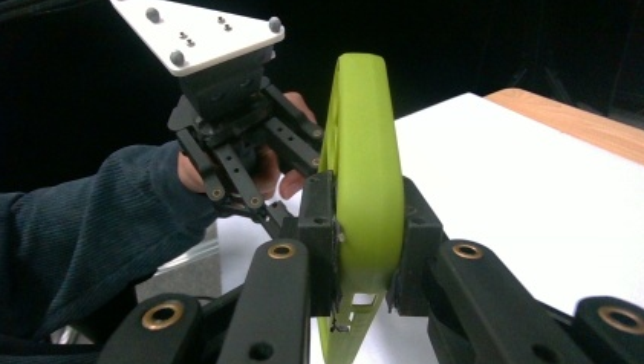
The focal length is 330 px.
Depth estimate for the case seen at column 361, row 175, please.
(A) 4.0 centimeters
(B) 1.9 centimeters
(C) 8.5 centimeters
(C) 8.5 centimeters
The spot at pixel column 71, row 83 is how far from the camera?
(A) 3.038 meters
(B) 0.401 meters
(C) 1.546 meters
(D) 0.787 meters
(D) 0.787 meters
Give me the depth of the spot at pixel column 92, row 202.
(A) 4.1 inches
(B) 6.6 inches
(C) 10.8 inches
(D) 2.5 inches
(C) 10.8 inches
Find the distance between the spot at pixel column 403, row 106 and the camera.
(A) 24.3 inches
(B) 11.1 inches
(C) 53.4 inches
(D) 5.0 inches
(C) 53.4 inches
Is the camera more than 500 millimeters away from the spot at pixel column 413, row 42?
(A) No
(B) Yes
(B) Yes
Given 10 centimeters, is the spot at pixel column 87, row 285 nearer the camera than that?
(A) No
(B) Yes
(A) No
